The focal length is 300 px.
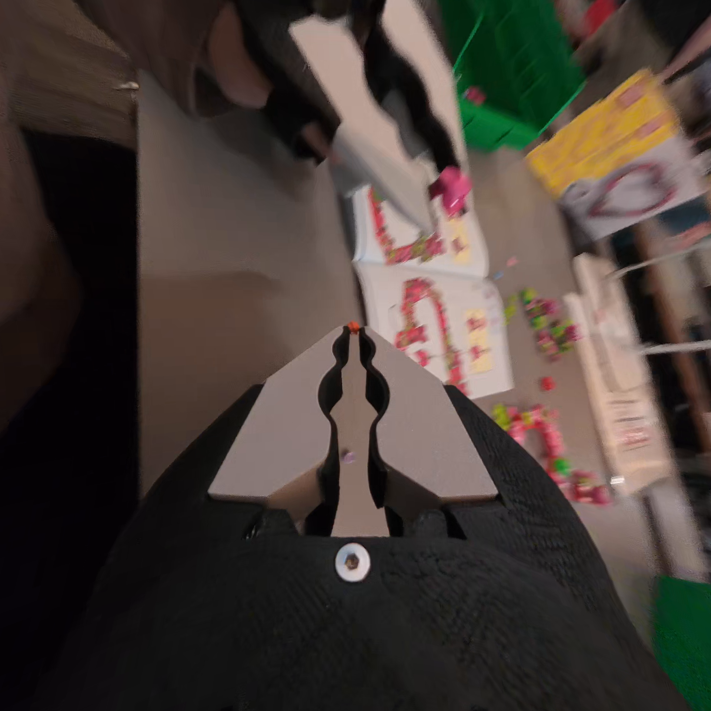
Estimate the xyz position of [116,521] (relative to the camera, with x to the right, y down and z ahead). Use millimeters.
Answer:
(-167, 116, 209)

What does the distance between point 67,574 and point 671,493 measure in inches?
30.34

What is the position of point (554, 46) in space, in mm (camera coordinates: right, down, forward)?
(226, -351, 339)

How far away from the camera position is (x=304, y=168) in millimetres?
228

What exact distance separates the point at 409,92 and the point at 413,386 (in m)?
0.149

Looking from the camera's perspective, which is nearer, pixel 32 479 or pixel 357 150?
pixel 357 150

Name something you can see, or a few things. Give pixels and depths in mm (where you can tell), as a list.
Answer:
- build [538,442]: 316 mm
- yellow set box [615,154]: 422 mm
- booklet [434,319]: 261 mm
- tiny orange stud [352,326]

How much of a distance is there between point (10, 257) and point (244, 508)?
7.72 inches

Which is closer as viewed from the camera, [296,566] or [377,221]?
[296,566]

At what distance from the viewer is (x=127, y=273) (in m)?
0.244

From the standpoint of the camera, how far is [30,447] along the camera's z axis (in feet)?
0.657

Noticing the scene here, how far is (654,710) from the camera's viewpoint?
0.038 metres

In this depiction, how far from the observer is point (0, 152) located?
134 mm

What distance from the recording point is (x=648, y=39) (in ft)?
4.455

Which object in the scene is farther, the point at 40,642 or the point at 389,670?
the point at 40,642

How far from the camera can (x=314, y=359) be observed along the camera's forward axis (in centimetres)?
10.8

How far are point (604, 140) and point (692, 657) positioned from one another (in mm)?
628

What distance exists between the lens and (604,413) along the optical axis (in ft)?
1.354
